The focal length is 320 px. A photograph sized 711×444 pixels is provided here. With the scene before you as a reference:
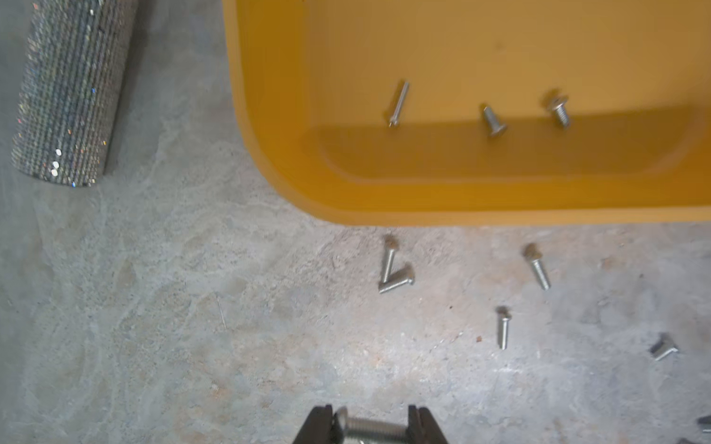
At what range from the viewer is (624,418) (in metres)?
0.186

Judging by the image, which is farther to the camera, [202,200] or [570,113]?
[202,200]

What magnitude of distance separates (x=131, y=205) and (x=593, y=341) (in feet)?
0.988

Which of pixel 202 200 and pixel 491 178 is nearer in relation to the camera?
pixel 491 178

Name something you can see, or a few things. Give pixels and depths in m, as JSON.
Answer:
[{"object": "glittery tube", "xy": [74, 64], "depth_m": 0.172}]

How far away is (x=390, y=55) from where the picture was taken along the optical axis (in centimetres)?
17.7

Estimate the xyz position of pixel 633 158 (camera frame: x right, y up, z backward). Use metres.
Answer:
(0.151, 0.032, -0.165)

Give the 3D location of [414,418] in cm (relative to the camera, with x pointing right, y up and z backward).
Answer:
(1.6, -5.0, -8.3)

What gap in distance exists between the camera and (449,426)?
20.2cm

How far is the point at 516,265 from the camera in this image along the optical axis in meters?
0.184

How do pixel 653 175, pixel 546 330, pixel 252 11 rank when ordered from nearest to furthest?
1. pixel 252 11
2. pixel 653 175
3. pixel 546 330

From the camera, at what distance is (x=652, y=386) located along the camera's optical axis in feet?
0.594

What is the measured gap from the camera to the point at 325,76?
18.3cm

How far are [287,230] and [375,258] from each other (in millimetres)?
57

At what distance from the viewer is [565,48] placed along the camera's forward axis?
0.165 metres

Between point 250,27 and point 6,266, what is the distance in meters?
0.240

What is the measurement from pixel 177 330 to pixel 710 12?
13.69 inches

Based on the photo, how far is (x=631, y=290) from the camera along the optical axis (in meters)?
0.177
